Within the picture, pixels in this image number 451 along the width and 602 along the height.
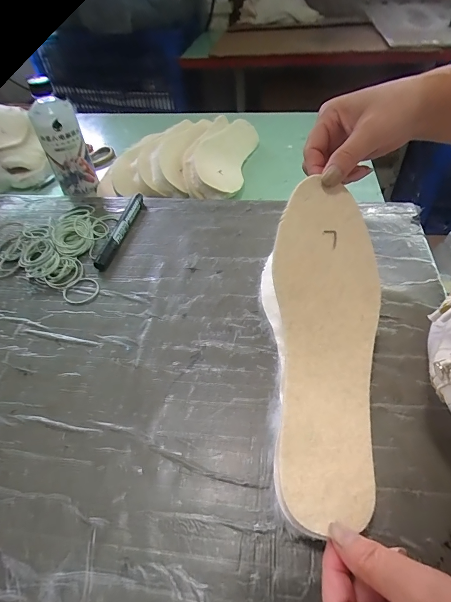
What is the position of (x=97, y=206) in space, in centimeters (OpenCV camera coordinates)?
(-19.3, -14.2, 50.2)

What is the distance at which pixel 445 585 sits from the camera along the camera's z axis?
0.531ft

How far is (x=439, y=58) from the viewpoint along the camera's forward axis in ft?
3.829

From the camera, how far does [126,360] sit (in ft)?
1.112

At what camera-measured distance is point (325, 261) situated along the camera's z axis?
29.5 cm

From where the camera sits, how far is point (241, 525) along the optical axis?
9.55 inches

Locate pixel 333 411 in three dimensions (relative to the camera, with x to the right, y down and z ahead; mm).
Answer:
(83, 85, 257)

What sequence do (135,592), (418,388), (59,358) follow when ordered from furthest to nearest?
1. (59,358)
2. (418,388)
3. (135,592)

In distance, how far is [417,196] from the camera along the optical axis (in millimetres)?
1469

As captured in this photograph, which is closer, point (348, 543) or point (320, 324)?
point (348, 543)

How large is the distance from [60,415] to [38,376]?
5.3 cm

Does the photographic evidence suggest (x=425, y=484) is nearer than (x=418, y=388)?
Yes

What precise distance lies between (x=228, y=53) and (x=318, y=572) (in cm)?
149.4

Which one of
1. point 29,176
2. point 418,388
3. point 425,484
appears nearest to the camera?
point 425,484

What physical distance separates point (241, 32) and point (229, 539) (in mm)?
1633

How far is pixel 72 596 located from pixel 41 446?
0.113 meters

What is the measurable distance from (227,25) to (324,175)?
172.3cm

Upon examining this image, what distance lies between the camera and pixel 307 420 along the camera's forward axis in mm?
251

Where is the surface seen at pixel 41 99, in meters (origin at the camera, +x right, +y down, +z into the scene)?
(-0.278, -0.305, 0.504)

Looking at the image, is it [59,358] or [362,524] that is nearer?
[362,524]

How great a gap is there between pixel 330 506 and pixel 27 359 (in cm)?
31.1

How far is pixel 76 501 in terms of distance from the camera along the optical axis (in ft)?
0.854

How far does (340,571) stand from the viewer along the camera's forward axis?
0.198 m
